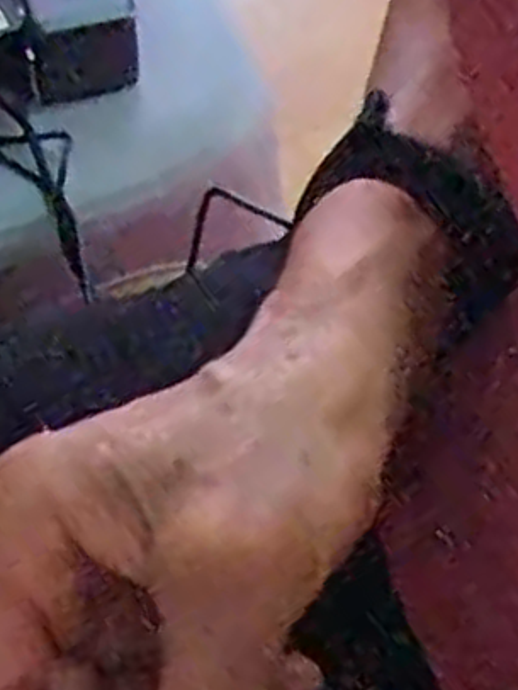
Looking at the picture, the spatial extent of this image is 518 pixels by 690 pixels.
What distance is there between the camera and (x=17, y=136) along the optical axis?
58.7cm

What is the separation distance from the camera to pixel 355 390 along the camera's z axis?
0.239 meters

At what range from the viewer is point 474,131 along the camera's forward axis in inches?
12.12

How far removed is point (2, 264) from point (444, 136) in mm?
295

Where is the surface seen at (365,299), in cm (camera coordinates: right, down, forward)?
(2.3, -1.0, 25.9)

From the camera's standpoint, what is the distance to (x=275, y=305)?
26.6 cm

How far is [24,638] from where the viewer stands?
0.219 m

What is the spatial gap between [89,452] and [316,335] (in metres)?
0.056

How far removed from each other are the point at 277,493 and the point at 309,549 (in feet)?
0.040

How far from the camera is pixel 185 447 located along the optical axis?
0.224 m

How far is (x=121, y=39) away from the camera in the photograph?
0.591 meters

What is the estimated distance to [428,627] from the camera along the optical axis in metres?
0.288

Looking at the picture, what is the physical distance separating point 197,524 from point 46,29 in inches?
15.87

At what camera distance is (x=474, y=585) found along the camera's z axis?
28.8 cm

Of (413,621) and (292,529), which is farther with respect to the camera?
(413,621)

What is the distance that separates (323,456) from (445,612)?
0.081 m

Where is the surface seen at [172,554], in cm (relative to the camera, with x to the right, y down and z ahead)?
(-1.6, 3.9, 21.5)

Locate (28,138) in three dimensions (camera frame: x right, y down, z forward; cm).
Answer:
(-11.7, -10.4, 58.8)

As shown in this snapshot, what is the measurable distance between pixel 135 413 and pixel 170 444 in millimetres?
14

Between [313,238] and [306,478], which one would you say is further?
[313,238]

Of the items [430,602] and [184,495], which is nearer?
[184,495]

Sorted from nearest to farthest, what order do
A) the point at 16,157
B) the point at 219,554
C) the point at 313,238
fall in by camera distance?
the point at 219,554 < the point at 313,238 < the point at 16,157

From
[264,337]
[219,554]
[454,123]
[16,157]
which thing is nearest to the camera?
[219,554]
